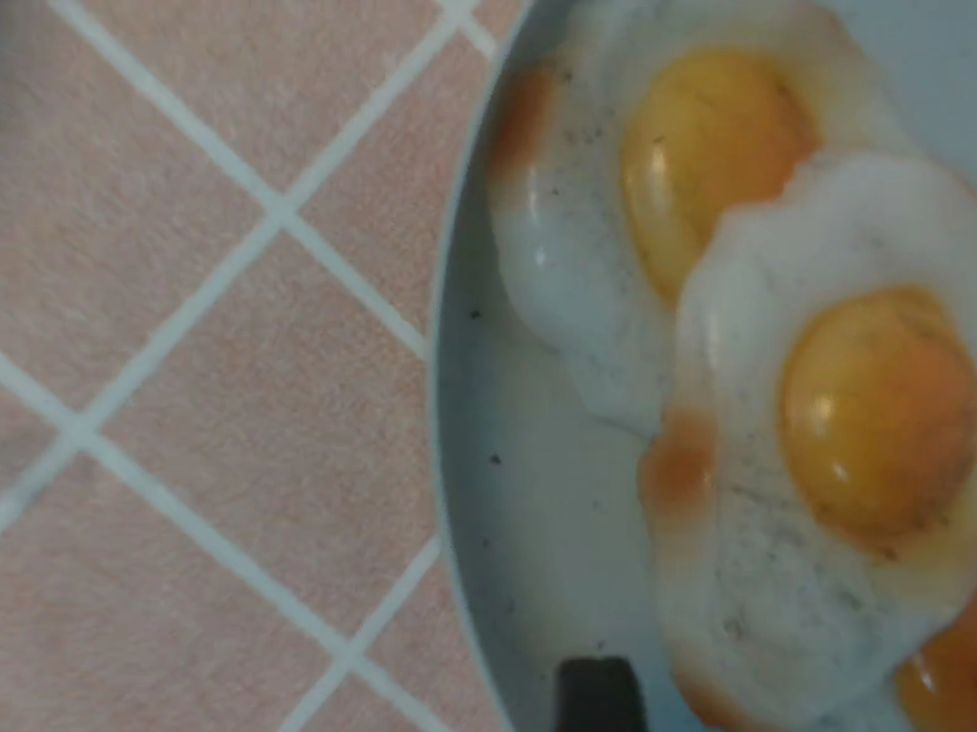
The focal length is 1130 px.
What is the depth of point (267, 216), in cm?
15.1
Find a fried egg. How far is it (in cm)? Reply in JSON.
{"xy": [838, 457], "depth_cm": 16.1}
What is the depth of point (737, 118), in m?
0.169
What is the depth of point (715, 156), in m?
0.168
